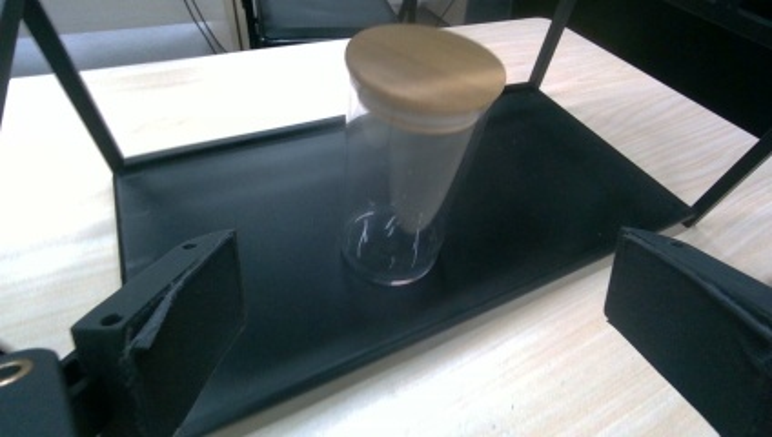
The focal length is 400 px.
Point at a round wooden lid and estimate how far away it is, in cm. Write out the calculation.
Pixel: (421, 70)
Edges: (346, 58), (503, 84)
Size in the image = √((503 − 346)² + (84 − 58)²) = 159 px
Physical size ≈ 6.4 cm
Depth = focal length × physical size ÷ size in the image = 400 × 6.4 ÷ 159 = 16.1 cm
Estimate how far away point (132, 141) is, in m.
0.32
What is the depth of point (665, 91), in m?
0.47
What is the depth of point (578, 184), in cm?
32.3
